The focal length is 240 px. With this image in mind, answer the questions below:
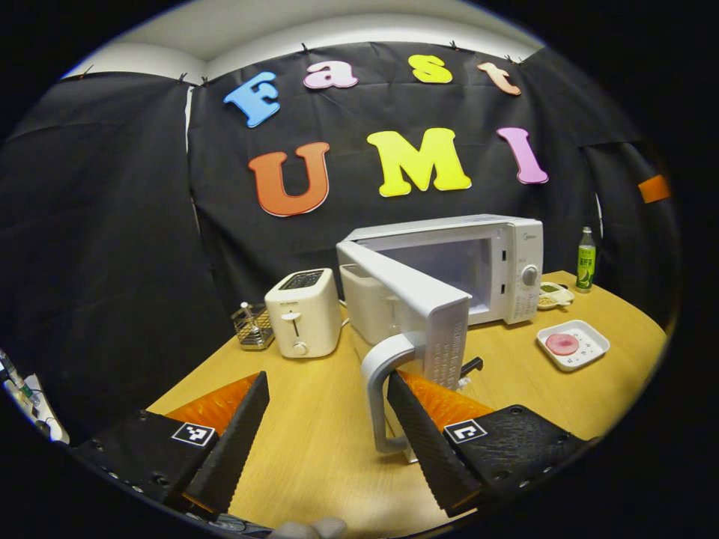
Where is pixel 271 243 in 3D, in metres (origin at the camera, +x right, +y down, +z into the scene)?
(-0.312, -0.106, 0.807)

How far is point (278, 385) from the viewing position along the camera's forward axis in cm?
38.1

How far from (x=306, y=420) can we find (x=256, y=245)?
0.691m

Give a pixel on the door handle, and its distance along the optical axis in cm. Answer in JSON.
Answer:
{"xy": [374, 388], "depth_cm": 14.1}

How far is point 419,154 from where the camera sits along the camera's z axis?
76.7 cm

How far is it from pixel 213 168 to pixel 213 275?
0.480 m

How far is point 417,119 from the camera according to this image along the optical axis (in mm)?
732

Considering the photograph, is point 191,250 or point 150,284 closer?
point 150,284

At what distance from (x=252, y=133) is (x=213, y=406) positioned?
38.95 inches

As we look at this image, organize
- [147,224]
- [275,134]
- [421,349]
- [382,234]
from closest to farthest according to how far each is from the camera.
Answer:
1. [421,349]
2. [382,234]
3. [147,224]
4. [275,134]

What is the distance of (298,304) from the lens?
1.433 ft

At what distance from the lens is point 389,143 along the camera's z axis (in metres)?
0.761

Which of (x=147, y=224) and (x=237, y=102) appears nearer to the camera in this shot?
(x=147, y=224)

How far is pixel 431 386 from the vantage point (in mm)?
116

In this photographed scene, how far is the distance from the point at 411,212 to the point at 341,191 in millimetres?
262

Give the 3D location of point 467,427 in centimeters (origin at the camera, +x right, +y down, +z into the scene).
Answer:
(4.5, 7.0, 6.8)

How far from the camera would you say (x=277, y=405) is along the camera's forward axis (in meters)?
0.324

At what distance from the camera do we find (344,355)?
1.549ft
